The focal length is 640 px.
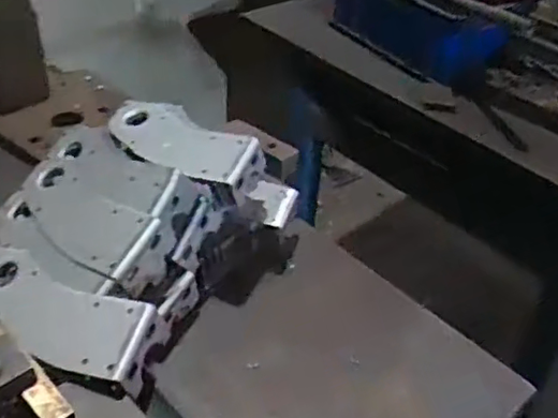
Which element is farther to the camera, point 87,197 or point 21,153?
point 21,153

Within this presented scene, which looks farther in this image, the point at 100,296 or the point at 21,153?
the point at 21,153

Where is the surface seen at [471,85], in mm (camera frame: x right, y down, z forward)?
(310, -200, 1012)

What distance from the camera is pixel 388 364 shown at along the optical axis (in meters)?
0.589

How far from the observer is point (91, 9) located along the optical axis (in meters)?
1.447

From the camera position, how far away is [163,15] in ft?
4.964

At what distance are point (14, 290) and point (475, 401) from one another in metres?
0.404

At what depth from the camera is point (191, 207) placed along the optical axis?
603mm

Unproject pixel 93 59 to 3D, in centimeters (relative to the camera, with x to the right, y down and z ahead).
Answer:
(-42.4, -34.5, 149.1)

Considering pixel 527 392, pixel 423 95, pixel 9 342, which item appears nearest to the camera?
pixel 9 342

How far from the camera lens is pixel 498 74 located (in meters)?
0.972

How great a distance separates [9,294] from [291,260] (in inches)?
10.95

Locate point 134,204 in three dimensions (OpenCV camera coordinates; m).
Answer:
(-0.123, -0.005, 0.561)

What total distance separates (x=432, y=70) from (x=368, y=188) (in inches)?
36.79

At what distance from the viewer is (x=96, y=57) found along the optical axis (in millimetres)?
1491

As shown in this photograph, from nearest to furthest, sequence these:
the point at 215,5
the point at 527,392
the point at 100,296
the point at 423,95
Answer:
the point at 100,296 < the point at 527,392 < the point at 423,95 < the point at 215,5

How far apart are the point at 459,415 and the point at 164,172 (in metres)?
0.338

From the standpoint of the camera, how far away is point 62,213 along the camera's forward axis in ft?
1.911

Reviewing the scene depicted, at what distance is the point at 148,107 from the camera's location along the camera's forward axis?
2.215 feet

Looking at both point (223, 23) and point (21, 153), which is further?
point (223, 23)

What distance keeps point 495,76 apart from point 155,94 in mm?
874

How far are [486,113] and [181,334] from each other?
0.629 meters

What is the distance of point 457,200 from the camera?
121.1 cm
